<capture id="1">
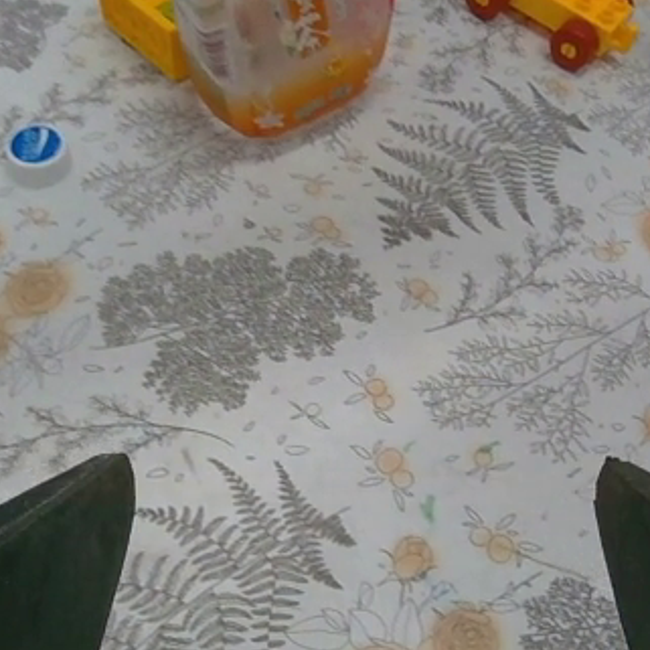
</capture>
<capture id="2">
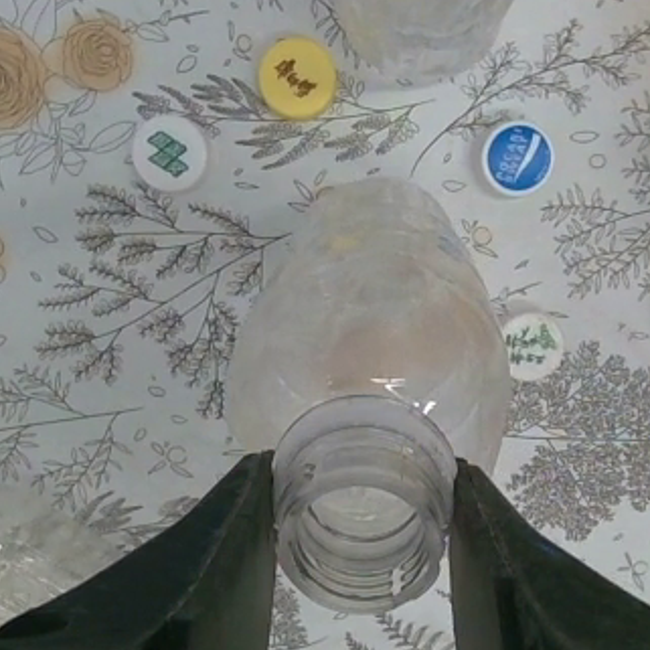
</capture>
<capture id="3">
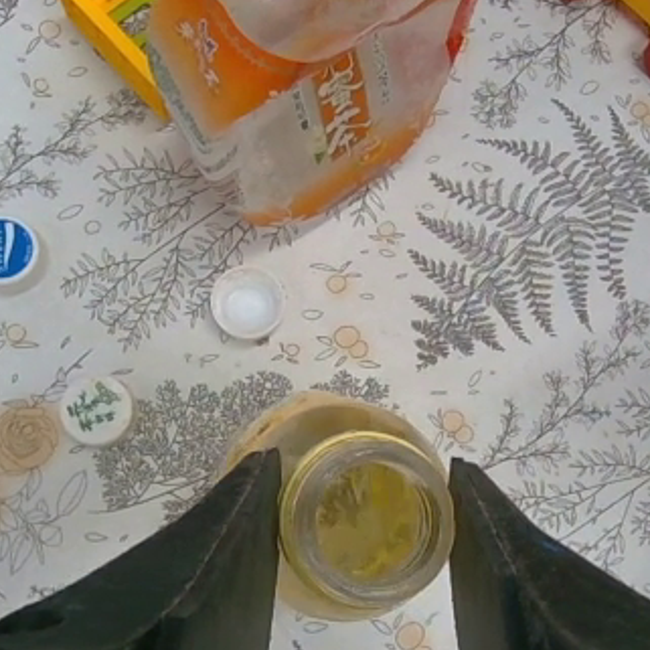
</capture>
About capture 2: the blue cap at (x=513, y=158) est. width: 1.0 inches.
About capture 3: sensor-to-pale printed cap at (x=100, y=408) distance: 13.0 inches.
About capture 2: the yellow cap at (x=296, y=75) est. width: 1.2 inches.
